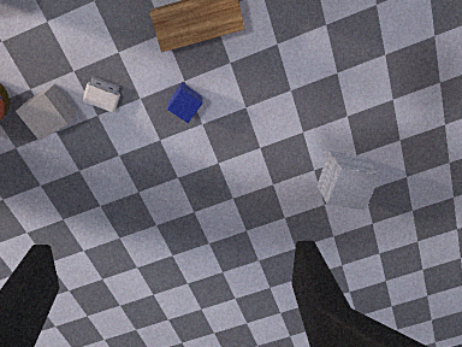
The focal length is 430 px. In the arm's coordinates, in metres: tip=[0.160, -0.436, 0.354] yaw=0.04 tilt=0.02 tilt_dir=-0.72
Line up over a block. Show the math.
Block: pixel (197, 18)
Spot straight below the gripper: (188, 38)
Error right in the image ≈ 0.010 m
Error up in the image ≈ 0.018 m
Image right, in the arm's axes = (cos(yaw), sin(yaw)) = (cos(0.04), sin(0.04)) = (0.999, 0.040)
Image up, in the arm's axes = (-sin(yaw), cos(yaw)) = (-0.040, 0.999)
Move = error right · image right + error up · image up = 0.010 · (0.999, 0.040) + 0.018 · (-0.040, 0.999) = (0.009, 0.018) m
Goal = tip + move = (0.160, -0.436) + (0.009, 0.018) = (0.169, -0.418) m
Length of the move = √(0.009² + 0.018²) = 0.02012 m
Lined up before moving (within 0.02 m)? 0.02012 ≥ 0.02, so no
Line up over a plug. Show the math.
Plug: pixel (101, 94)
Spot straight below the gripper: (188, 38)
Error right in the image ≈ -0.087 m
Error up in the image ≈ -0.055 m
Image right, in the arm's axes = (cos(yaw), sin(yaw)) = (cos(0.04), sin(0.04)) = (0.999, 0.040)
Image up, in the arm's axes = (-sin(yaw), cos(yaw)) = (-0.040, 0.999)
Move = error right · image right + error up · image up = -0.087 · (0.999, 0.040) + (-0.055) · (-0.040, 0.999) = (-0.085, -0.058) m
Goal = tip + move = (0.160, -0.436) + (-0.085, -0.058) = (0.075, -0.494) m
Length of the move = √((-0.085)² + (-0.058)²) = 0.103 m
Lined up before moving (within 0.02 m)? 0.103 ≥ 0.02, so no
